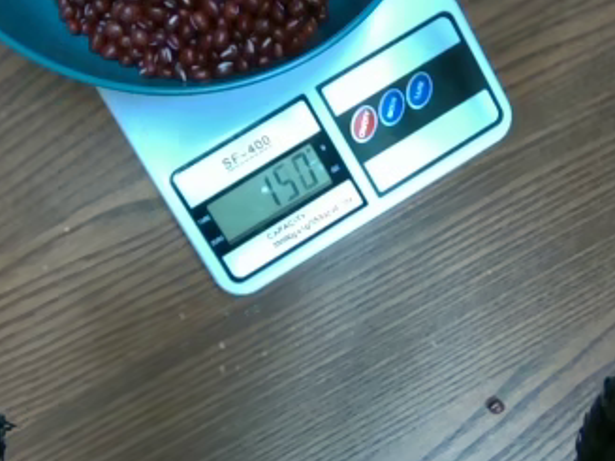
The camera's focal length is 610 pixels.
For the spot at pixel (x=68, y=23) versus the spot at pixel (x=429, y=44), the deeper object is the spot at pixel (x=429, y=44).
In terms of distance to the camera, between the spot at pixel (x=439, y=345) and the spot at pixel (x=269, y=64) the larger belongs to the spot at pixel (x=439, y=345).
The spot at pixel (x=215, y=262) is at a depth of 264 mm.
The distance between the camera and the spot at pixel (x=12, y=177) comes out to 273 mm.
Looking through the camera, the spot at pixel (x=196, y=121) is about 255 mm away.
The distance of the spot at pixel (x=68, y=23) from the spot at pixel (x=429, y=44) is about 148 mm.
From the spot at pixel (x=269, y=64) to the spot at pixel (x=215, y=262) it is 89 mm.
